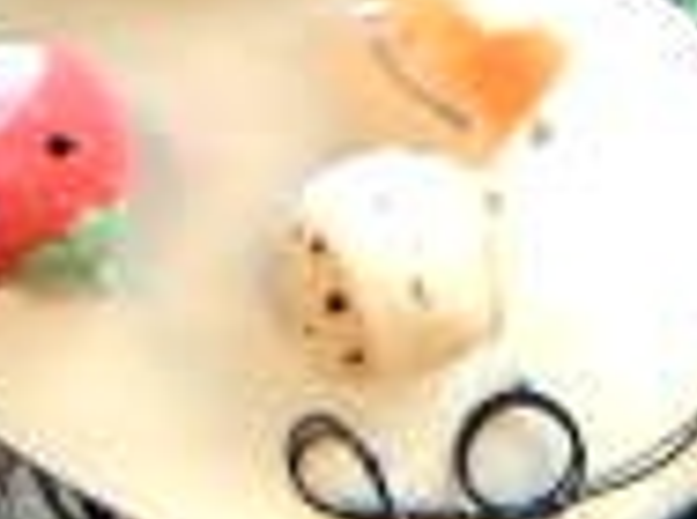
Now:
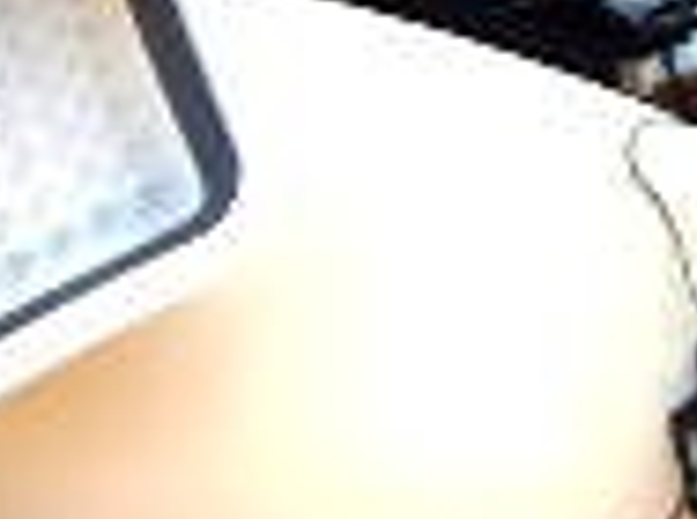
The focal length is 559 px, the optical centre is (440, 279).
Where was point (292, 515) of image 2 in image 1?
[331, 186]
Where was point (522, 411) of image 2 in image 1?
[589, 223]
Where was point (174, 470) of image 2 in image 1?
[247, 84]
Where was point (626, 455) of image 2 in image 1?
[682, 342]
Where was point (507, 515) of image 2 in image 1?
[547, 321]
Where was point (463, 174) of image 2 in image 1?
[584, 20]
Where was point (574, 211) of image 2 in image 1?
[670, 97]
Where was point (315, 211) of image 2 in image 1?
out of view
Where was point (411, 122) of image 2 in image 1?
out of view
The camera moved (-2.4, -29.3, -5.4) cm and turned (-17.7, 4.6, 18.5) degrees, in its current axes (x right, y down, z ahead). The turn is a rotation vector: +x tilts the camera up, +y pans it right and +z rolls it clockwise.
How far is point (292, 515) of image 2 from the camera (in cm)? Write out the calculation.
Match in image 1: (331, 186)
Lens distortion: too large to triangulate
Depth: about 36.3 cm
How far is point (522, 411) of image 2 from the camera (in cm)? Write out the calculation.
Match in image 1: (589, 223)
Lens distortion: small
Without the rotation = (589, 223) rotated by (17.7, -4.6, -18.5) degrees = (498, 0)
Parallax in y = 0 - 411 = -411 px
Pixels from centre = 0 - 279 = -279 px
Depth = (focal length * move down - pixels from centre * move ahead) / parallax = (559 * (-29.3) - (-279) * (-5.4)) / (-411) = (-16378.7 - 1506.6) / (-411) = -17885.3 / (-411) = 43.5 cm
